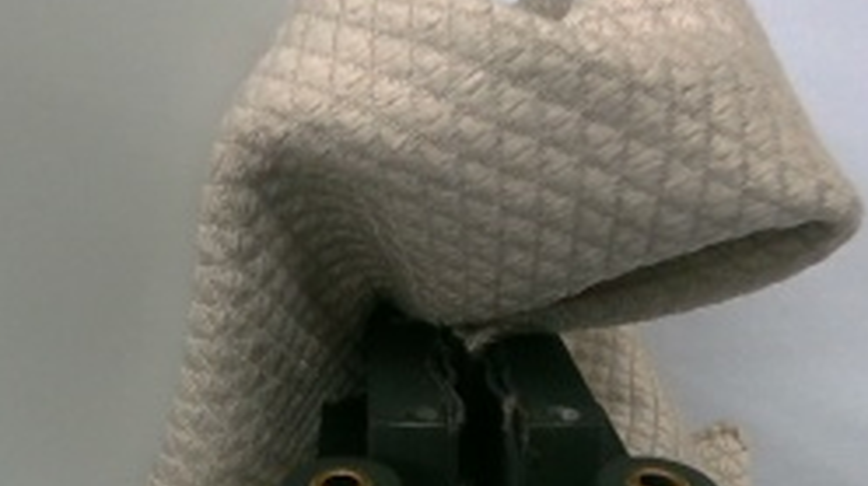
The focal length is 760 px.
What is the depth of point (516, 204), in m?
0.075
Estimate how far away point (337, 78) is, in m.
0.072
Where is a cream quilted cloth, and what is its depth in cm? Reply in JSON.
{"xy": [491, 201], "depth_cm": 7.5}
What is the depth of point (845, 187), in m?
0.074
